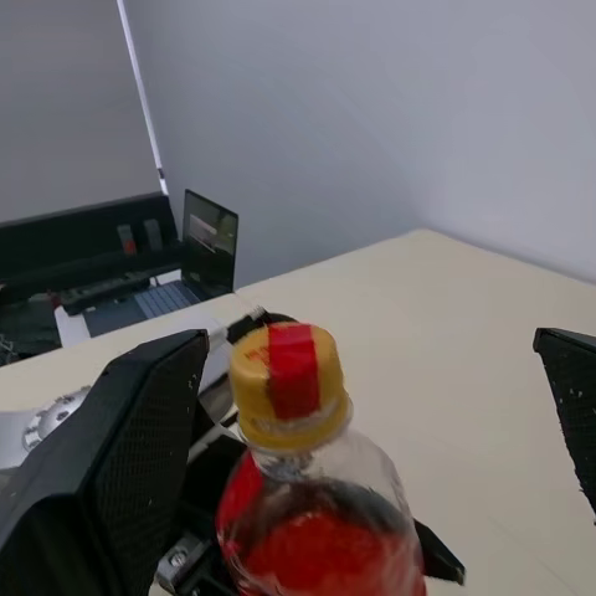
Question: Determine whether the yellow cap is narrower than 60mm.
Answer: Yes.

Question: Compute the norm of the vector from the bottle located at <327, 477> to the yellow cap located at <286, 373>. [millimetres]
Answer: 37mm.

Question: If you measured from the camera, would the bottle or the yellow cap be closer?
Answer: The yellow cap.

